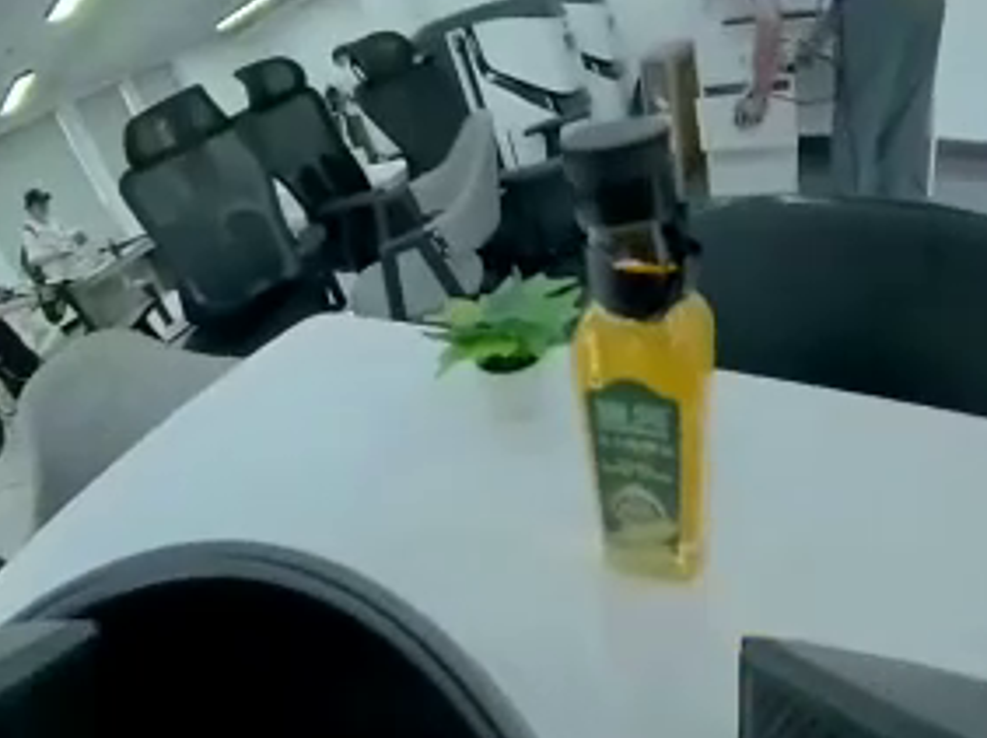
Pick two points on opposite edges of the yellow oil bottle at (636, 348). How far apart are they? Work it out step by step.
Physical span ≈ 4.8 cm
Edges: (574, 352), (710, 345)
Span in the image = √((710 - 574)² + (352 - 345)²) = 136 px
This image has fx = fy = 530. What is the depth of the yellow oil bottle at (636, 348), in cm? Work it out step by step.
Distance = focal length · physical span / span in the image = 530 · 4.8 / 136 = 18.7 cm
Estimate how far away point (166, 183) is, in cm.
155.4
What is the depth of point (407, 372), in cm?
48.6
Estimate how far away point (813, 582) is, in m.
0.217
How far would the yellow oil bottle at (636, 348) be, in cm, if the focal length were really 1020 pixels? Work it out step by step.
Distance = focal length · physical span / span in the image = 1020 · 4.8 / 136 = 36.0 cm
